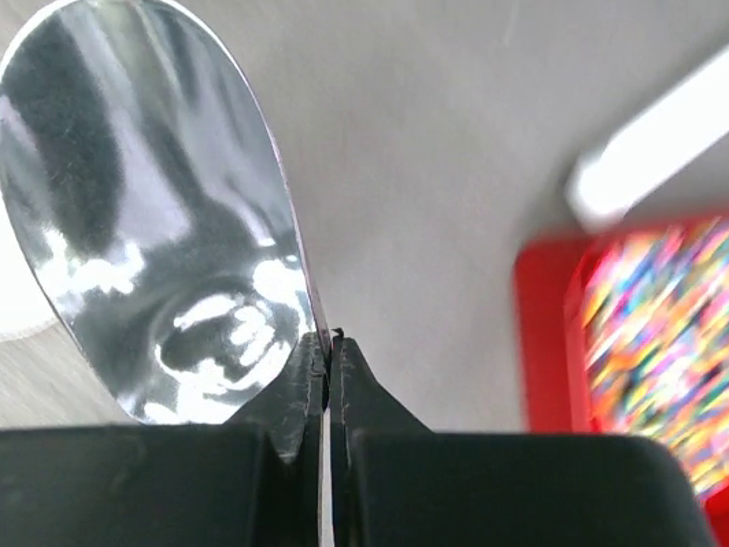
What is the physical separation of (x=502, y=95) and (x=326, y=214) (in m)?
0.10

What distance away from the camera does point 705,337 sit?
0.29 meters

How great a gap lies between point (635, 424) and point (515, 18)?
0.707 ft

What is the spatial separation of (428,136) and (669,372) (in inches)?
6.94

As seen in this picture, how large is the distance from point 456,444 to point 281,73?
0.23 meters

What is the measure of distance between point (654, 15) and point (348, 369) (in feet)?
0.88

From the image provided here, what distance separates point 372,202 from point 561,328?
0.335ft

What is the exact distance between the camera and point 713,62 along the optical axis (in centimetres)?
26.5

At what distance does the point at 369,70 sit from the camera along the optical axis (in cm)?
24.8

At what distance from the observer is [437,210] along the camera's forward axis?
0.26 m

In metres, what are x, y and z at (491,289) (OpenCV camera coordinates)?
(0.064, 0.008, 0.274)

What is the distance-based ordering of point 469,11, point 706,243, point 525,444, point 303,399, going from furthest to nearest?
1. point 706,243
2. point 469,11
3. point 303,399
4. point 525,444

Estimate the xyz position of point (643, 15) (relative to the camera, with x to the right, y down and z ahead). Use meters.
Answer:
(0.140, -0.129, 0.275)

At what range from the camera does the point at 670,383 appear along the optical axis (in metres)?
0.29

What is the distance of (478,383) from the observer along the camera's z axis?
0.28 m

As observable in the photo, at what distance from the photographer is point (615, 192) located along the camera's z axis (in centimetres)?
25.4

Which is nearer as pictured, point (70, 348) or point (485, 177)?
point (70, 348)

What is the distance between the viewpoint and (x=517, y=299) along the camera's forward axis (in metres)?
0.28

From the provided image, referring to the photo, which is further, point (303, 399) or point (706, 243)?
point (706, 243)

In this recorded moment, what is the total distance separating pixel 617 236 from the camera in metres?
0.23

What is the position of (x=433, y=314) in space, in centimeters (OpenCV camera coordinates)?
(3.4, 2.0, 26.8)

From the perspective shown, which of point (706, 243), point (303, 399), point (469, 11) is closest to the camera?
point (303, 399)
